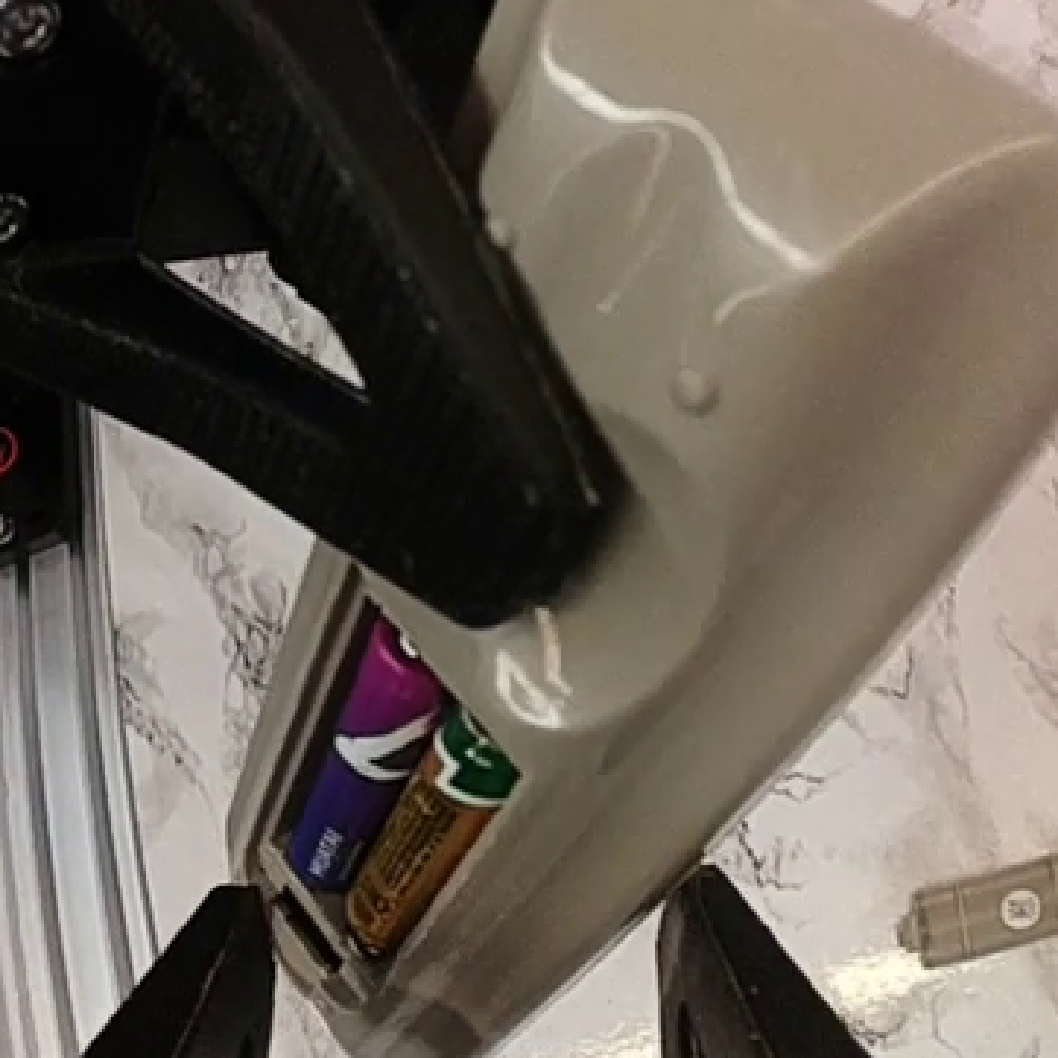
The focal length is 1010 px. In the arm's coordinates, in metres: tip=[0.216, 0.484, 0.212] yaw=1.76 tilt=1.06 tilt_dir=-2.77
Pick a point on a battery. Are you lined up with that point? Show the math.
Battery: at (393, 702)
Spot straight below the gripper: (466, 920)
Gap right in the image ≈ -0.001 m
Gap up in the image ≈ 0.018 m
Image right, in the arm's axes = (cos(yaw), sin(yaw)) = (cos(1.76), sin(1.76)) = (-0.188, 0.982)
Image up, in the arm's axes = (-sin(yaw), cos(yaw)) = (-0.982, -0.188)
Move = gap right × image right + gap up × image up = -0.001 × (-0.188, 0.982) + 0.018 × (-0.982, -0.188) = (-0.017, -0.004) m
Goal = tip + move = (0.216, 0.484) + (-0.017, -0.004) = (0.199, 0.480) m
Distance to move = √((-0.017)² + (-0.004)²) = 0.017 m
Lined up (within 0.02 m)? 0.017 < 0.02, so yes
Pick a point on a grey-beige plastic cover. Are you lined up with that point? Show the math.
Grey-beige plastic cover: at (828, 264)
Spot straight below the gripper: (466, 920)
Gap right in the image ≈ 0.038 m
Gap up in the image ≈ 0.026 m
Image right, in the arm's axes = (cos(yaw), sin(yaw)) = (cos(1.76), sin(1.76)) = (-0.188, 0.982)
Image up, in the arm's axes = (-sin(yaw), cos(yaw)) = (-0.982, -0.188)
Move = gap right × image right + gap up × image up = 0.038 × (-0.188, 0.982) + 0.026 × (-0.982, -0.188) = (-0.033, 0.032) m
Goal = tip + move = (0.216, 0.484) + (-0.033, 0.032) = (0.183, 0.516) m
Distance to move = √((-0.033)² + 0.032²) = 0.046 m
Lined up (within 0.02 m)? 0.046 ≥ 0.02, so no
